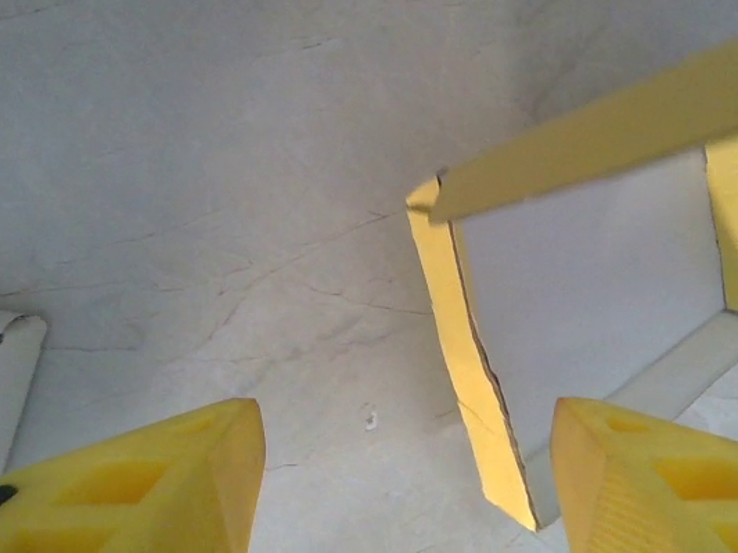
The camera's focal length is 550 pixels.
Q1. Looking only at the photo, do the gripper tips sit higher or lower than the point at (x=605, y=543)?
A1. In the photo, the gripper tips appear higher than the point at (x=605, y=543).

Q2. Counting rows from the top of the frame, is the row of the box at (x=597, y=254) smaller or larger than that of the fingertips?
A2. The row number is smaller for the box at (x=597, y=254).

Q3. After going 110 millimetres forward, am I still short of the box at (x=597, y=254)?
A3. yes

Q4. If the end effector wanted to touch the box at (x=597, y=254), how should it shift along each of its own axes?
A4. Move the gripper 9.7 centimetres to the right, 6.2 centimetres down and 17.0 centimetres forward.

